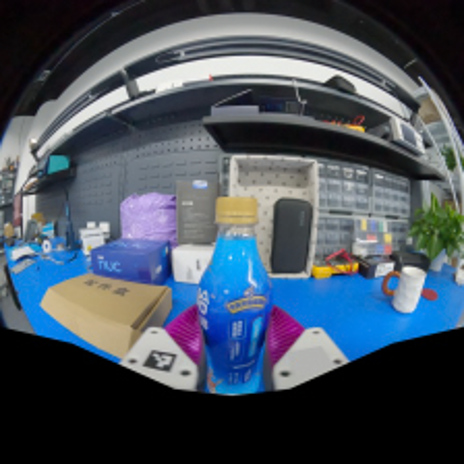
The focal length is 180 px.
Q: Length of the black block at pixel (291, 237)? Round it.
A: 21 cm
Q: Need the closer of the purple bag at pixel (150, 216) and the blue drink bottle at pixel (235, 307) to the camera.
A: the blue drink bottle
Q: How far does the dark blue box at pixel (131, 262) lie from the point of view of this shot? Round it.
A: 36 cm
Q: Estimate how far the black block at pixel (291, 237) lies from the dark blue box at pixel (131, 262) in the physical scene. Round it.
A: 42 cm
